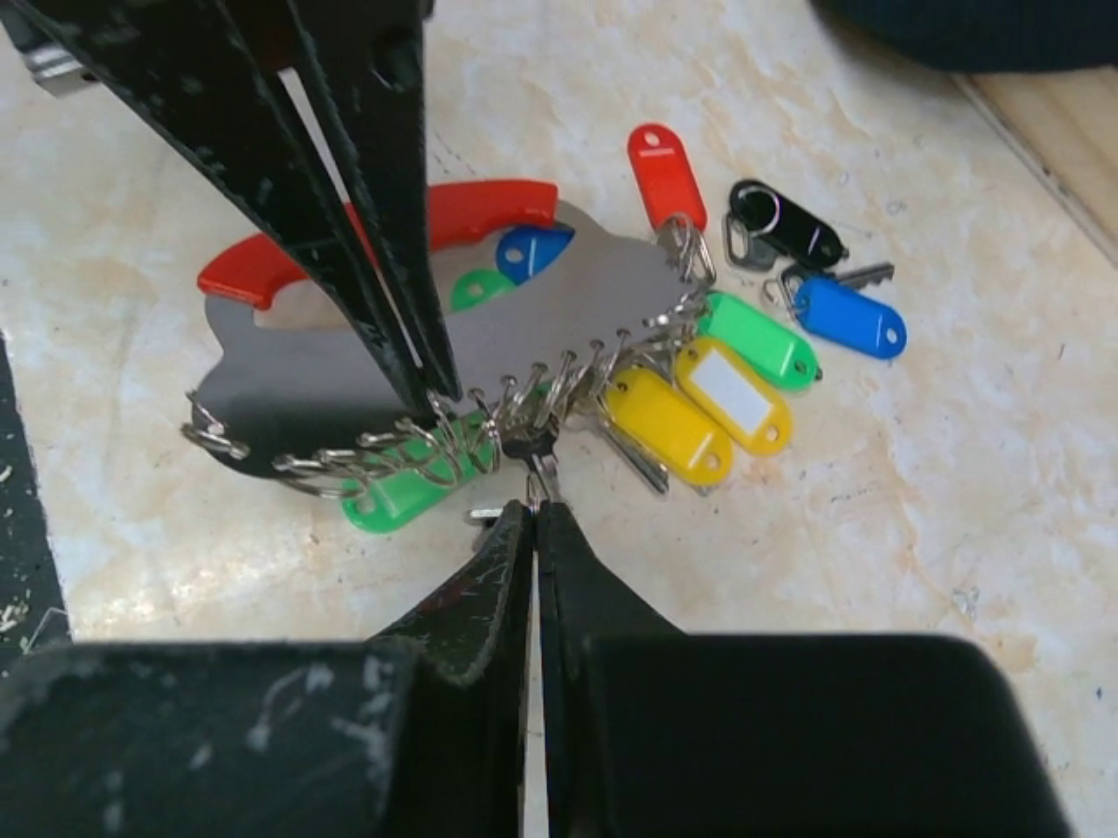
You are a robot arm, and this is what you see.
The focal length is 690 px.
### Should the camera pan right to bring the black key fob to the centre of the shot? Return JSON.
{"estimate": "yes"}

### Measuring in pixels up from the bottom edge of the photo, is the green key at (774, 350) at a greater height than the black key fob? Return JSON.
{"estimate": "no"}

